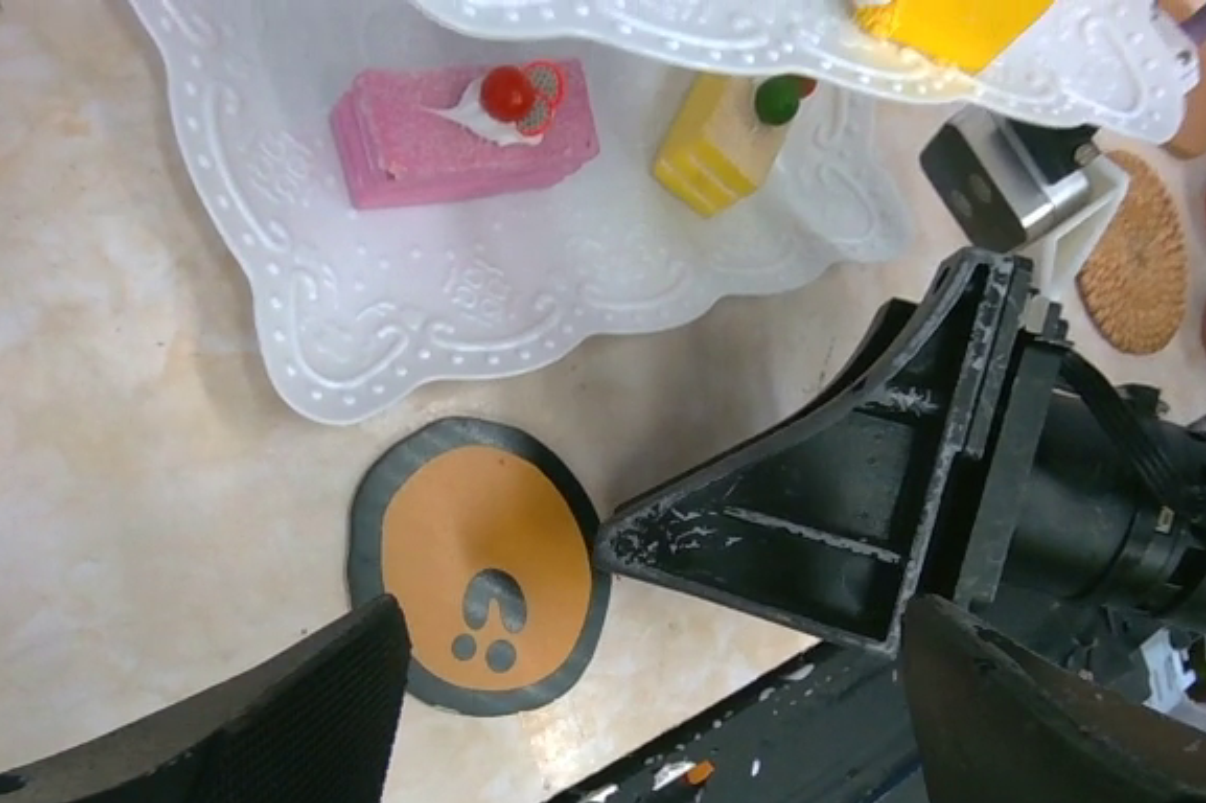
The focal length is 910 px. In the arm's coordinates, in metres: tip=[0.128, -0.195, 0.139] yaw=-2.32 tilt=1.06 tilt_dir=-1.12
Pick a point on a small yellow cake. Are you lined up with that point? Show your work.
Small yellow cake: pixel (722, 147)
Going straight down, the gripper lands at: (403, 599)
Gap right in the picture ≈ 0.086 m
Gap up in the picture ≈ 0.143 m
Picture right, in the arm's axes = (cos(yaw), sin(yaw)) = (cos(-2.32), sin(-2.32)) = (-0.681, -0.732)
Picture up, in the arm's axes = (-sin(yaw), cos(yaw)) = (0.732, -0.681)
Move = gap right · picture right + gap up · picture up = 0.086 · (-0.681, -0.732) + 0.143 · (0.732, -0.681) = (0.046, -0.160) m
New position = tip + move = (0.128, -0.195) + (0.046, -0.160) = (0.174, -0.355) m
Distance to move = √(0.046² + (-0.160)²) = 0.166 m
Lined up (within 0.02 m)? 0.166 ≥ 0.02, so no
